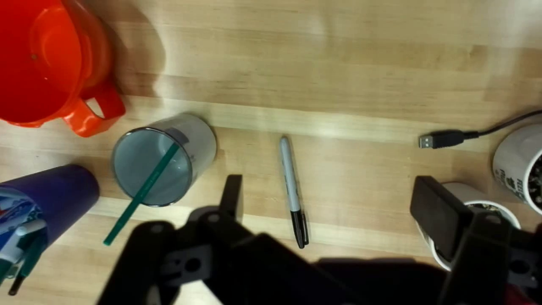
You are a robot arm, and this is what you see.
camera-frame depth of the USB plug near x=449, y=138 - 32.5 centimeters
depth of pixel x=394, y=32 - 31.0 centimeters
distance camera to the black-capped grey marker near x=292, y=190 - 35.8 centimeters
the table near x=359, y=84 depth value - 32.8 centimeters
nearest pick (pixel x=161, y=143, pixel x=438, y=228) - pixel x=438, y=228
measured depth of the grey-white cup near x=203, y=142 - 31.4 centimeters
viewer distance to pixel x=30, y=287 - 45.3 centimeters
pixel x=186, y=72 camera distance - 34.1 centimeters
